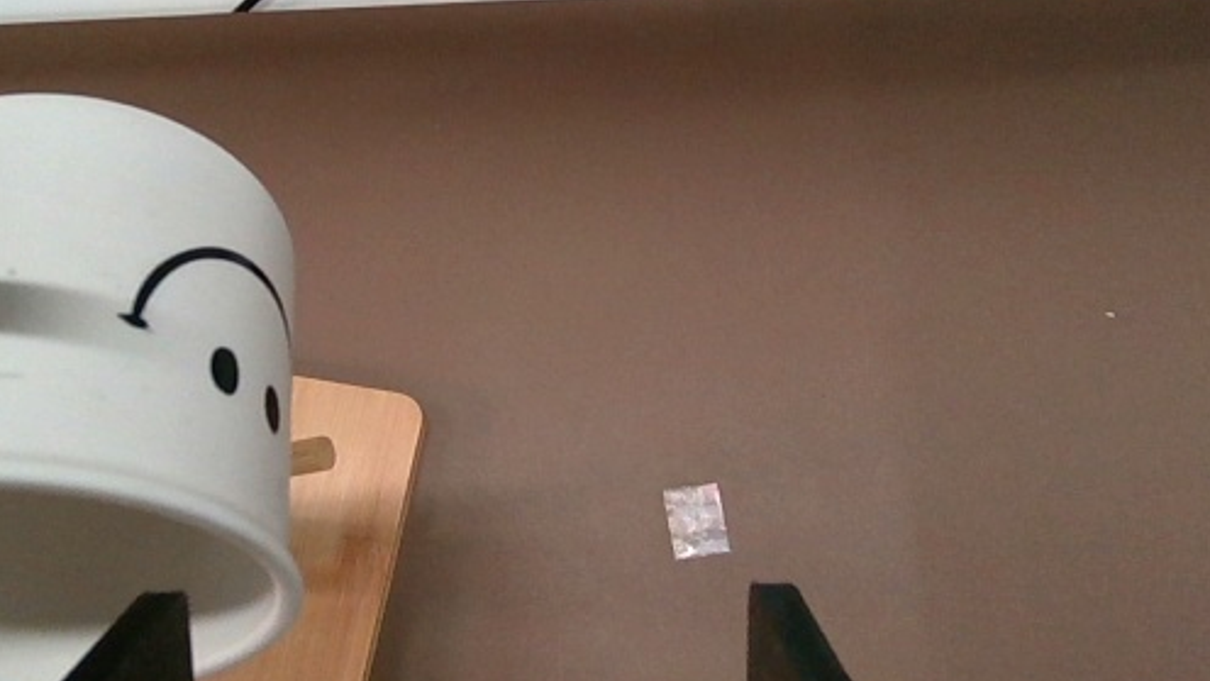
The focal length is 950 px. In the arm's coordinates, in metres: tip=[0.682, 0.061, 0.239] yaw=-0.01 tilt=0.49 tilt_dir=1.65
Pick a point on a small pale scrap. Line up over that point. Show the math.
Small pale scrap: at (698, 528)
Spot straight below the gripper: (545, 635)
Offset right in the picture ≈ 0.068 m
Offset up in the picture ≈ 0.042 m
Picture right, in the arm's axes = (cos(yaw), sin(yaw)) = (cos(-0.01), sin(-0.01)) = (1.000, -0.010)
Picture up, in the arm's axes = (-sin(yaw), cos(yaw)) = (0.010, 1.000)
Move = offset right × picture right + offset up × picture up = 0.068 × (1.000, -0.010) + 0.042 × (0.010, 1.000) = (0.068, 0.041) m
Goal = tip + move = (0.682, 0.061) + (0.068, 0.041) = (0.750, 0.102) m
Distance to move = √(0.068² + 0.041²) = 0.079 m
Lined up before moving (within 0.02 m)? 0.079 ≥ 0.02, so no
